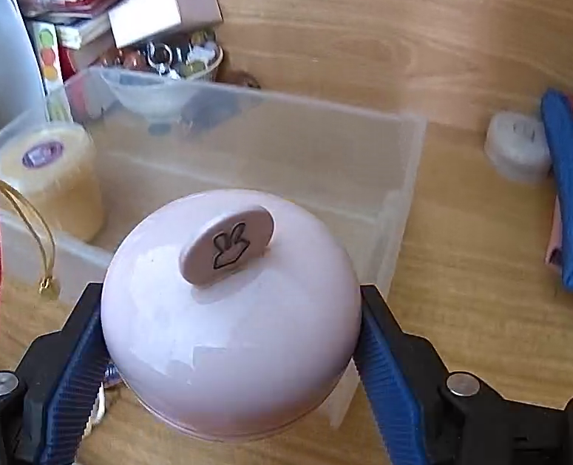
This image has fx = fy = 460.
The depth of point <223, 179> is 34.1 centimetres.
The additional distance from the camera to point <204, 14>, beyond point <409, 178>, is 13.4 centimetres.
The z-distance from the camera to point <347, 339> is 9.8 centimetres.
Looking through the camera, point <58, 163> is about 25.0 centimetres away.
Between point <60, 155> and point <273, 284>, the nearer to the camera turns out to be point <273, 284>.
